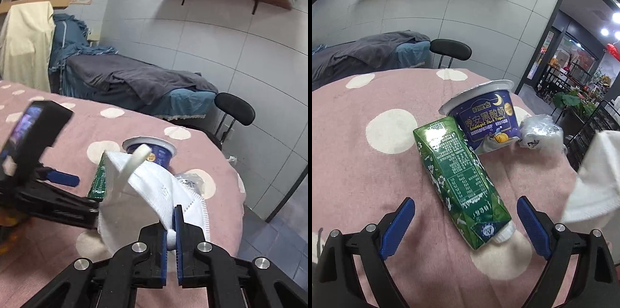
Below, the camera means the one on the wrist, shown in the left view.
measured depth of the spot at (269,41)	856mm
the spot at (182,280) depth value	62mm
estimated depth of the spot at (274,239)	1045mm
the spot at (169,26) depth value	1441mm
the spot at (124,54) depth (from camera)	2064mm
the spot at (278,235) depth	1073mm
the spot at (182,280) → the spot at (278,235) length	1484mm
